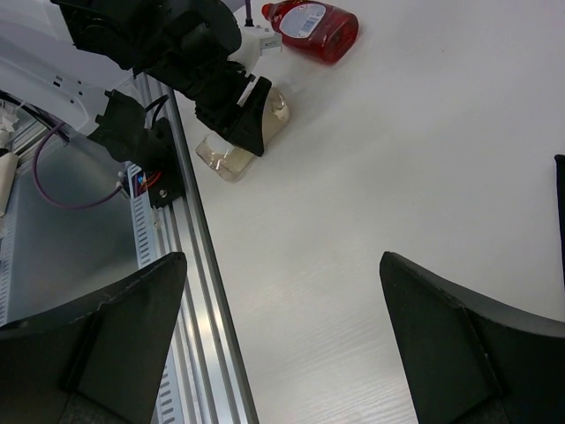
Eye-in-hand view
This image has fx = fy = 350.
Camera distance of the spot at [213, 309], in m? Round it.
0.48 m.
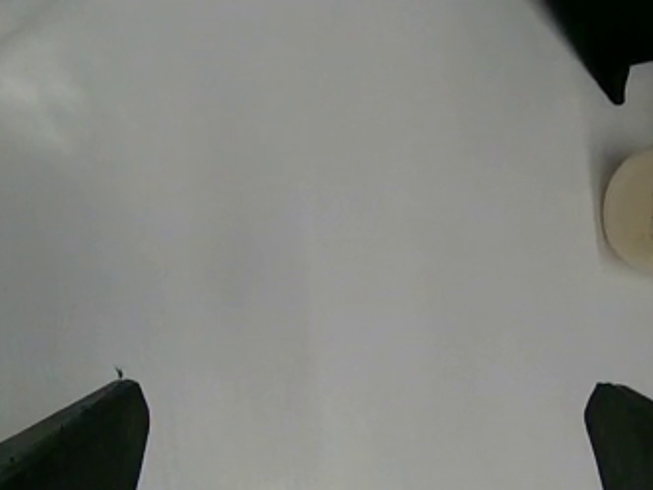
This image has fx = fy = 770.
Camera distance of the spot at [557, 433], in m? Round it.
0.42 m.
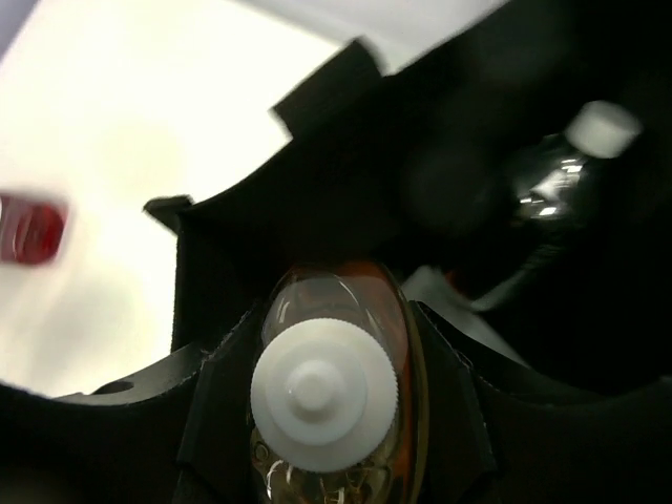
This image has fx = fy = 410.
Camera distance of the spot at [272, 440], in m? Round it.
0.09 m.
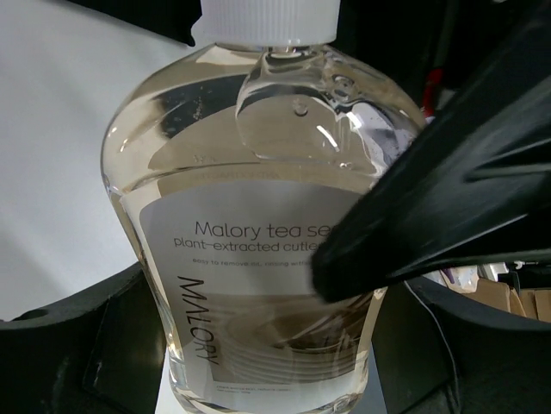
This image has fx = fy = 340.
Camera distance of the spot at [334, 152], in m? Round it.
0.08 m.
